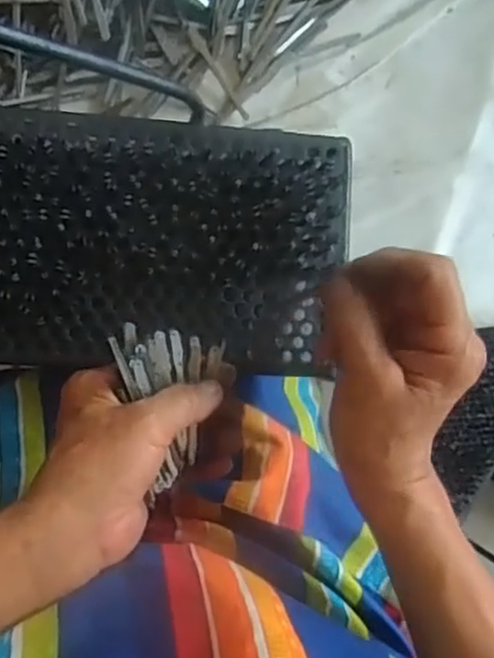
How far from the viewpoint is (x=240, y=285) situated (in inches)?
16.55

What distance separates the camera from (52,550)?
12.09 inches

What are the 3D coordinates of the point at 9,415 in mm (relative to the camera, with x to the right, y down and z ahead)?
(-178, 65, 517)

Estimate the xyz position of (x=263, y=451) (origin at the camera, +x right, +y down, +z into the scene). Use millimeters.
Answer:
(10, 82, 472)

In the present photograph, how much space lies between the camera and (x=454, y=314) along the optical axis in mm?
334

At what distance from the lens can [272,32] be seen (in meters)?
0.49

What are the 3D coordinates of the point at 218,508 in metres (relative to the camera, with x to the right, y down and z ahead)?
(-0.020, 0.118, 0.457)

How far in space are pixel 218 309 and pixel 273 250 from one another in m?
0.05

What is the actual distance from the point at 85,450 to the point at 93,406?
1.10 inches

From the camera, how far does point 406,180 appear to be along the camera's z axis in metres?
0.51

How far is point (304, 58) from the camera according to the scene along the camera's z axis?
0.50m

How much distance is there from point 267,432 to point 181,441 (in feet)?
0.37

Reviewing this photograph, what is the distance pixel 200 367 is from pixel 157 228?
0.277 feet

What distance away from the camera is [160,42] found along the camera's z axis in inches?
18.65

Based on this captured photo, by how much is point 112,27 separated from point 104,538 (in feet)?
1.04

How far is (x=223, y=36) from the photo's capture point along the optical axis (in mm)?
480

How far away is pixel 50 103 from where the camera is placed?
1.506 feet
